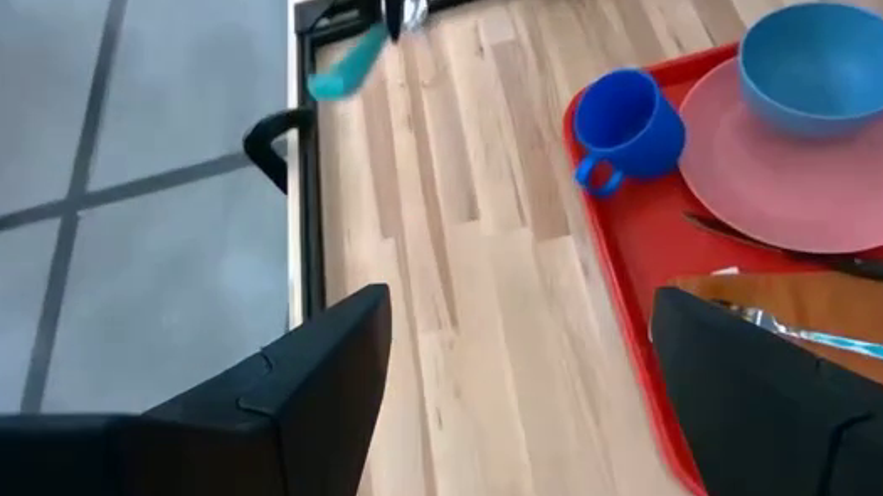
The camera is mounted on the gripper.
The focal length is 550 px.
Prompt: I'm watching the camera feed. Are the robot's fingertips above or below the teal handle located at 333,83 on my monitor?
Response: The robot's fingertips appear below the teal handle located at 333,83 in the image.

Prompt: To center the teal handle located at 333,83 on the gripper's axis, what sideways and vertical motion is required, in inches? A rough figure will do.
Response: Go 3 in left and 1 in up.

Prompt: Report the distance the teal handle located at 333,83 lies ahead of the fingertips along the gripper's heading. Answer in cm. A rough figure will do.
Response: Around 17 cm forward.

